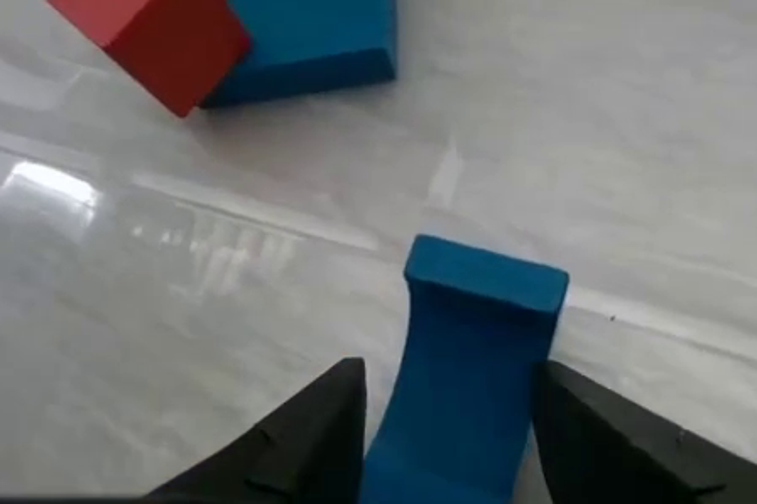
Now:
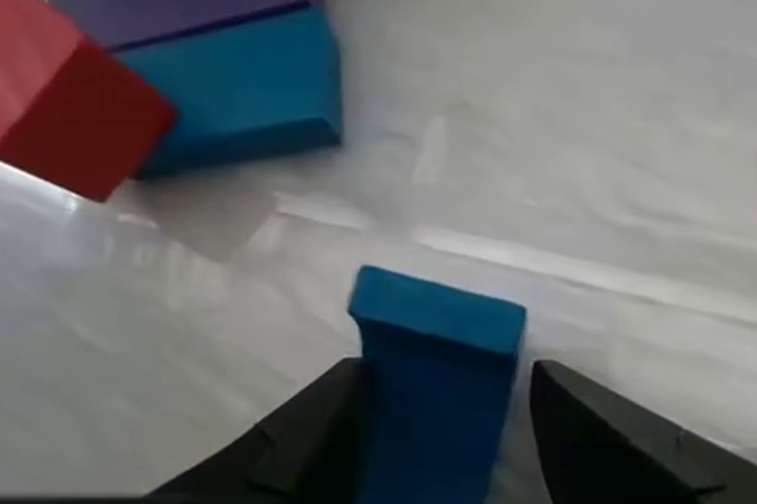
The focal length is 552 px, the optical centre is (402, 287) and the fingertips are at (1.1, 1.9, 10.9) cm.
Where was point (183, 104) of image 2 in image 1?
[258, 37]
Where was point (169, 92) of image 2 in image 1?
[248, 25]
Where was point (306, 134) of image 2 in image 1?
[366, 66]
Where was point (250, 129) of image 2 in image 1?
[317, 56]
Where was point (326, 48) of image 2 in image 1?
out of view
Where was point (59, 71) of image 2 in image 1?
out of view
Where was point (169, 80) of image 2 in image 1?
[249, 16]
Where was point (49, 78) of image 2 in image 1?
out of view
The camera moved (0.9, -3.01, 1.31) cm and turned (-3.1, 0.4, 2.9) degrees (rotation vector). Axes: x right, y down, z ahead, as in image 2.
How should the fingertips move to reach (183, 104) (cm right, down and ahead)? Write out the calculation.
In image 1: (258, 37)
Lens distortion: small
Corrected for the turn = (258, 37) rotated by (3.1, -0.4, -2.9) degrees = (236, 8)
Disparity in y = 8 - 104 = -96 px
Pixels from centre = 8 - 287 = -279 px
Depth = (focal length * move down - pixels from centre * move ahead) / disparity = (552 * (-3.01) - (-279) * 1.31) / (-96) = (-1661.52 - (-365.49)) / (-96) = -1296.03 / (-96) = 13.5 cm
Right of the camera = (x - centre x) * depth / focal length = (183 - 402) * 13.5 / 552 = -5.4 cm
Down from the camera = (y - centre y) * depth / focal length = (104 - 287) * 13.5 / 552 = -4.5 cm
Offset = (right, down, depth) - fingertips = (-5.4, -4.5, 13.5) - (1.1, 1.9, 10.9) = (-6.5, -6.4, 2.6) cm
Between the fingers? no
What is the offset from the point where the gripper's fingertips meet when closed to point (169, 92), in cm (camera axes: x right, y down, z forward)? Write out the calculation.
In image 1: (248, 25)
Lens distortion: small
Corrected for the turn = (248, 25) rotated by (3.1, -0.4, -2.9) degrees = (225, -5)
Disparity in y = -5 - 92 = -97 px
Pixels from centre = -5 - 287 = -292 px
Depth = (focal length * move down - pixels from centre * move ahead) / disparity = (552 * (-3.01) - (-292) * 1.31) / (-97) = (-1661.52 - (-382.52)) / (-97) = -1279 / (-97) = 13.2 cm
Right of the camera = (x - centre x) * depth / focal length = (169 - 402) * 13.2 / 552 = -5.6 cm
Down from the camera = (y - centre y) * depth / focal length = (92 - 287) * 13.2 / 552 = -4.7 cm
Offset = (right, down, depth) - fingertips = (-5.6, -4.7, 13.2) - (1.1, 1.9, 10.9) = (-6.7, -6.6, 2.3) cm
Between the fingers? no
